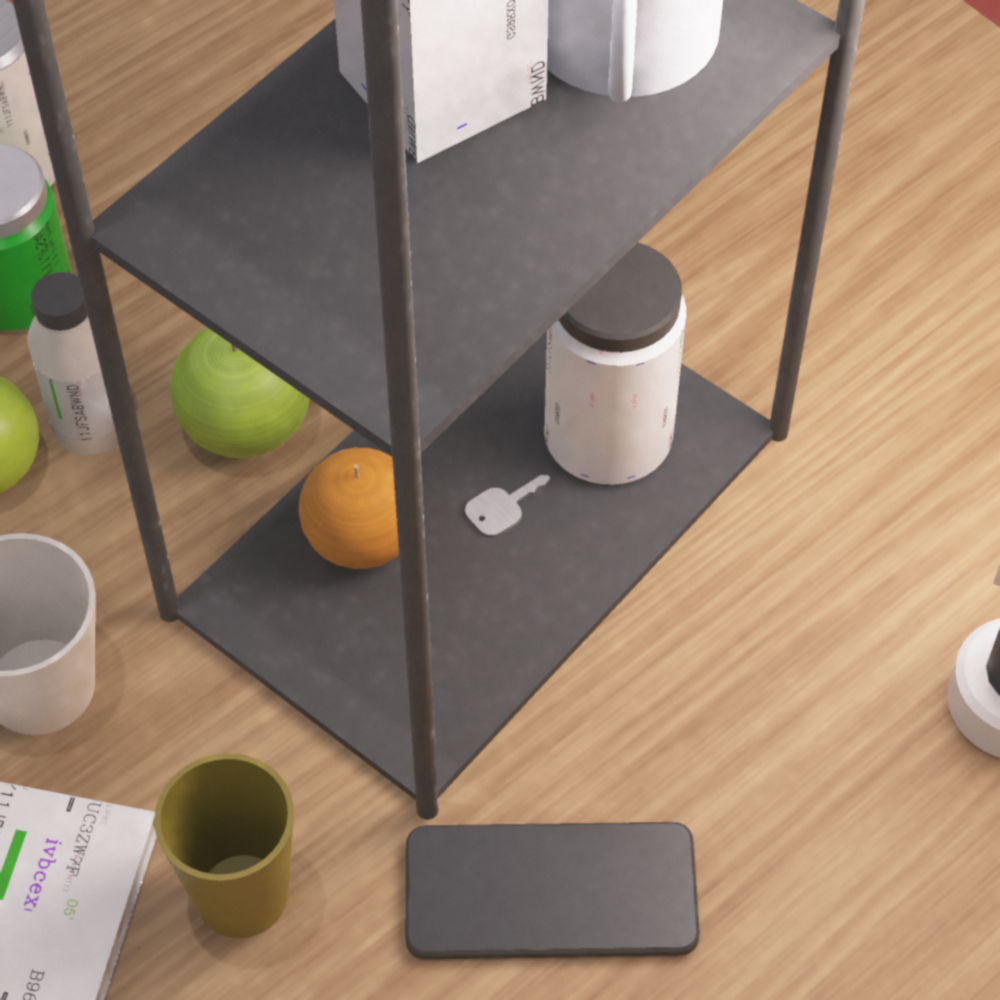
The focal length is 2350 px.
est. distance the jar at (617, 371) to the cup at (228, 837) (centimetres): 31
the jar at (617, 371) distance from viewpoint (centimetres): 123
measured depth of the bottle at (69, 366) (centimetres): 127
